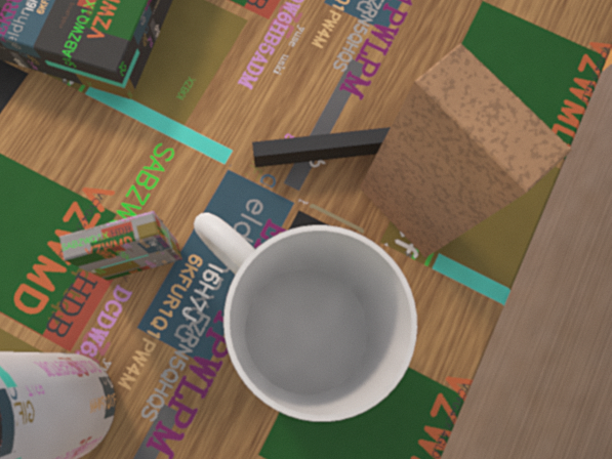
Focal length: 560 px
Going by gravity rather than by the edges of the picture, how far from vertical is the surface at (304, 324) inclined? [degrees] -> 90°.
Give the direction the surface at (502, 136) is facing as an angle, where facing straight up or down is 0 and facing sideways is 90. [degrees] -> 0°.
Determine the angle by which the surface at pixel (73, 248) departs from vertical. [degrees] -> 90°.
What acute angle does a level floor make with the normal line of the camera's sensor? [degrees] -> 77°.
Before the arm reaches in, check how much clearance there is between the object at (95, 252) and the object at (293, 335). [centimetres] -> 1.5 centimeters.
